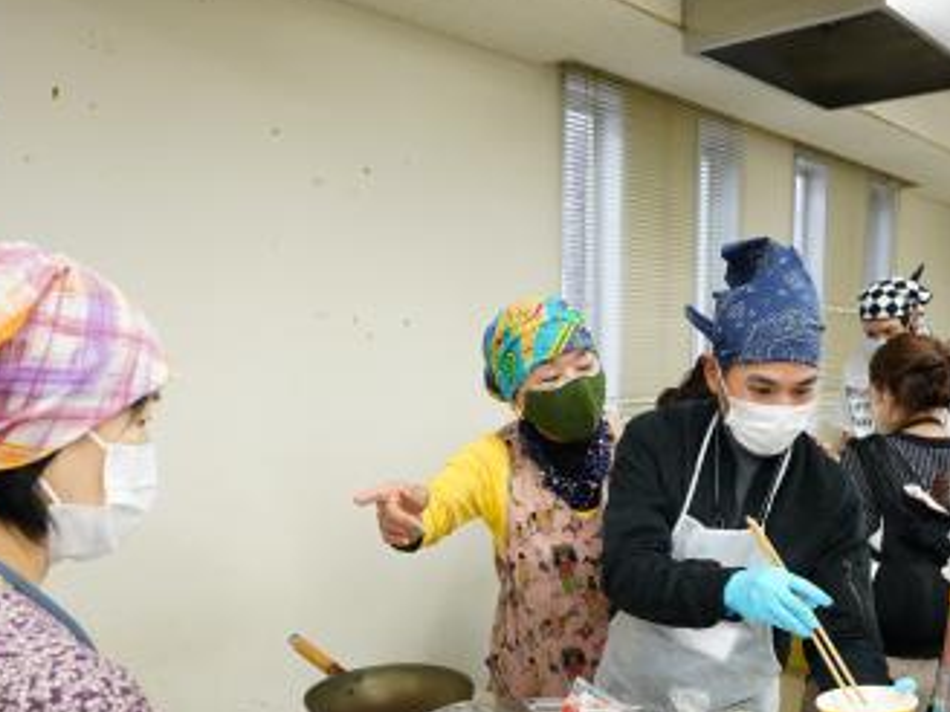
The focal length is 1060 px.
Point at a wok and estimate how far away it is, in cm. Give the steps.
Pixel: (375, 693)
Endpoints: (305, 693), (473, 693)
Size in pixels = 473 - 305 = 168 px
Actual size ~ 27.0 cm
Distance = focal length * actual size / size in pixels = 1060 * 27.0 / 168 = 170.4 cm
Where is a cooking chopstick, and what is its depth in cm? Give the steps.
Pixel: (821, 632)
Endpoints: (751, 519), (861, 704)
Size in pixels = sqrt((861 - 751)**2 + (704 - 519)**2) = 215 px
Actual size ~ 26.8 cm
Distance = focal length * actual size / size in pixels = 1060 * 26.8 / 215 = 132.1 cm
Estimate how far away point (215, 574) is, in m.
1.858
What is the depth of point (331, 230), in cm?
197.5
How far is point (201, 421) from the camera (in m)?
1.811
